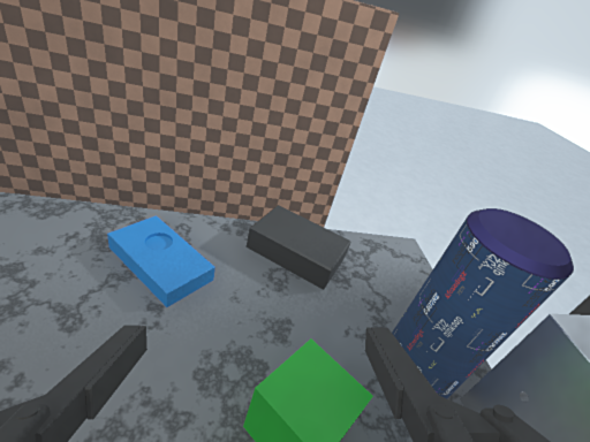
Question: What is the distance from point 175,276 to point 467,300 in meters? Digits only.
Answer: 0.193

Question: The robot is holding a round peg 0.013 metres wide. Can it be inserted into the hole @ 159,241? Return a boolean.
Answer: True

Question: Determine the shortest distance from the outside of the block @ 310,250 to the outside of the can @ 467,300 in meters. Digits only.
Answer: 0.065

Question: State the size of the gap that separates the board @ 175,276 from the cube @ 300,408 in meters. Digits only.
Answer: 0.098

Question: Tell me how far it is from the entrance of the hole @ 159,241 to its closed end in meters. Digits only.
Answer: 0.003

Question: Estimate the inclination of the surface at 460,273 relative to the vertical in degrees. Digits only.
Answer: 0

